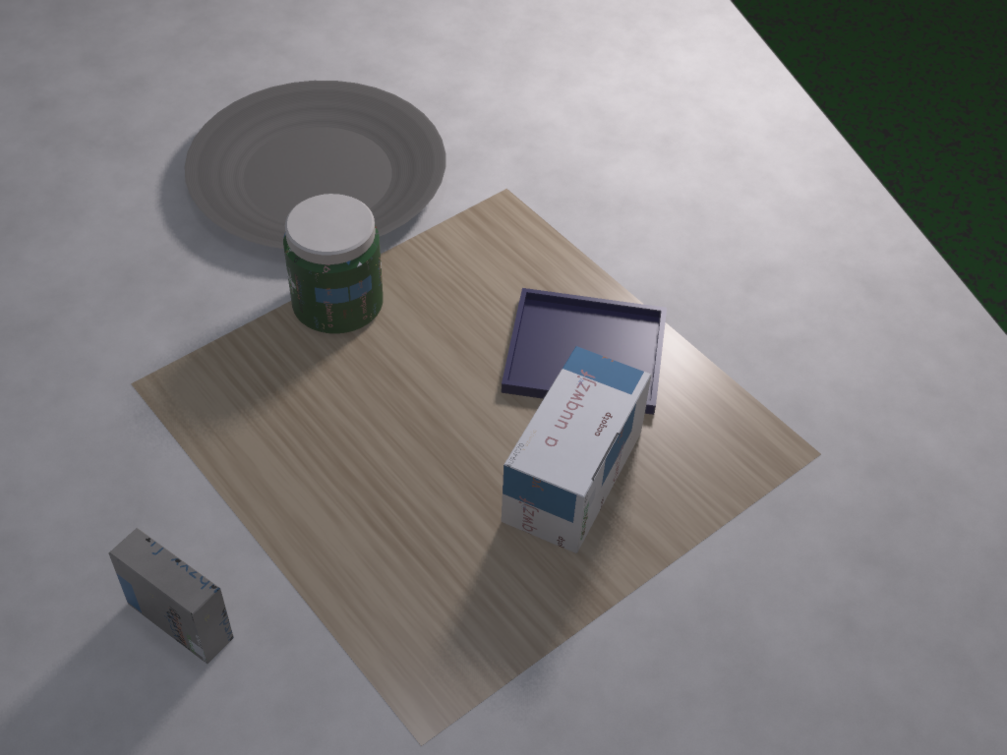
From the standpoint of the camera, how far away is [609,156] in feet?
4.29

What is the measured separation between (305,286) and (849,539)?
0.49m

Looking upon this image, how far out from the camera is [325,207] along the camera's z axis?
1.10 metres

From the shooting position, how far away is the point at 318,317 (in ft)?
3.67

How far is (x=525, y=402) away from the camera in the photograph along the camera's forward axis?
109.6 cm

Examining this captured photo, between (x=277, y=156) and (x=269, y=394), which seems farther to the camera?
(x=277, y=156)

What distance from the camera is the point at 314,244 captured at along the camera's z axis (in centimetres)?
106.9

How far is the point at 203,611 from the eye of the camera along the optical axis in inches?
34.89

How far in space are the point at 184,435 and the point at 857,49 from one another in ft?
6.23

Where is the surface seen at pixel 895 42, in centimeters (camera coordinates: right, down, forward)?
(78.1, -66.8, 256.2)

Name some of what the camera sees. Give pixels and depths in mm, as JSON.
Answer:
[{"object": "tray", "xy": [586, 327], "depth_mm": 1150}, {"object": "box", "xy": [172, 595], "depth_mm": 885}]

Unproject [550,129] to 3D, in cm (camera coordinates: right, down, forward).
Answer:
(4.9, -25.8, 133.5)

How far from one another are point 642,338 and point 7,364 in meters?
0.55

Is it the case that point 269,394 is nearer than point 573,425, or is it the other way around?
point 573,425

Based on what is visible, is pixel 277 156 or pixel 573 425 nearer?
pixel 573 425

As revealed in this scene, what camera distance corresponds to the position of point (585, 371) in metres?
1.02

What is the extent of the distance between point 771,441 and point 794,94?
1.576 feet

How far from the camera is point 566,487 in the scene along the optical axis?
0.95 meters
